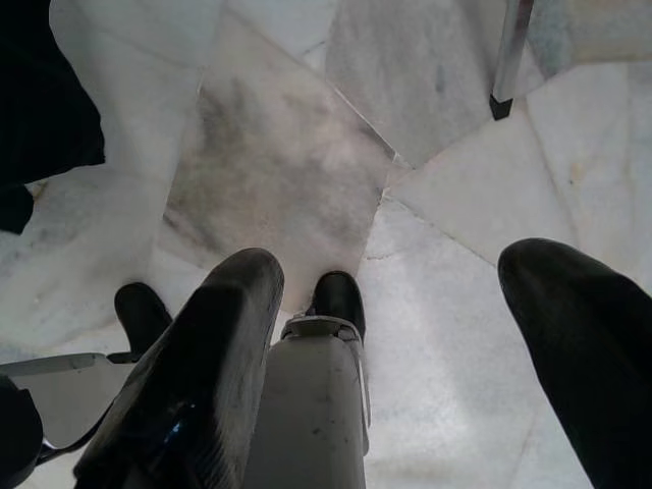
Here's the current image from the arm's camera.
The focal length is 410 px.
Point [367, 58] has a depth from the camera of 57.9 centimeters.
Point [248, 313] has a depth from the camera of 7.3 centimeters.
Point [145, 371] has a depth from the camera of 6.1 centimeters.
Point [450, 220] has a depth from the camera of 59.9 centimeters.
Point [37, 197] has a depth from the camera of 59.4 centimeters.
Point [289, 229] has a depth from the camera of 60.2 centimeters.
